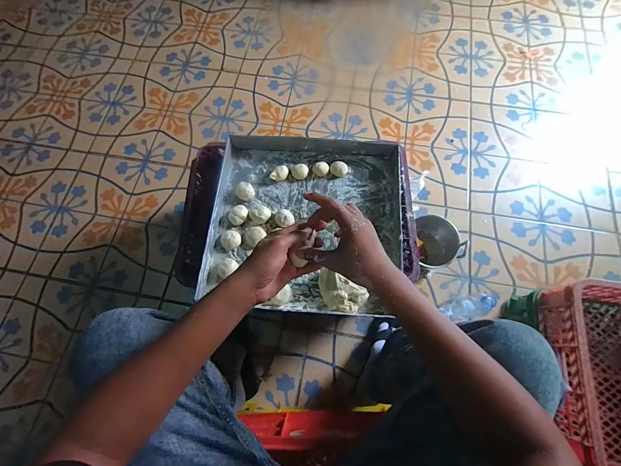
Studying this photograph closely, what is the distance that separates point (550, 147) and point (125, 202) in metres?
1.65

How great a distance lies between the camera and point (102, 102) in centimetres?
123.5

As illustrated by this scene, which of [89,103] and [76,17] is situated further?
[76,17]

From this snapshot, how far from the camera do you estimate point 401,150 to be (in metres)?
0.81

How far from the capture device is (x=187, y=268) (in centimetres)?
77.3

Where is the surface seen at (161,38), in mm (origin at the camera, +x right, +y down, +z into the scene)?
(-687, -897, 1361)

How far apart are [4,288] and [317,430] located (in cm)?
116.2

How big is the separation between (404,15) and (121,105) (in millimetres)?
1329

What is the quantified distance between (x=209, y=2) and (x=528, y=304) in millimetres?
1841

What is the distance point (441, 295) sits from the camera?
0.96 m

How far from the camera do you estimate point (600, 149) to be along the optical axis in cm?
116.6

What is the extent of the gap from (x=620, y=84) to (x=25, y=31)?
8.841 feet

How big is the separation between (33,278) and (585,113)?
2222 millimetres

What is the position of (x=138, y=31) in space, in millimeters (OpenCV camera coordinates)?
(-793, -928, 1359)

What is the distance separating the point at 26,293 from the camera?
1011 mm

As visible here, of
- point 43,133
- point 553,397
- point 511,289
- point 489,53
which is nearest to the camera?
point 553,397

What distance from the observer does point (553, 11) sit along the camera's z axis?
4.699 ft

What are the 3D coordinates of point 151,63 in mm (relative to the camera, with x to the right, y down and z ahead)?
(-707, -752, 1308)

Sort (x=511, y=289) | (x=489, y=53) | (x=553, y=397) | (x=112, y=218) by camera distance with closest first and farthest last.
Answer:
(x=553, y=397), (x=511, y=289), (x=112, y=218), (x=489, y=53)

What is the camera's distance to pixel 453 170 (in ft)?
3.70

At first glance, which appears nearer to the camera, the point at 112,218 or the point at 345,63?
the point at 112,218

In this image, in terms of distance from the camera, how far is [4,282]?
1.02 meters
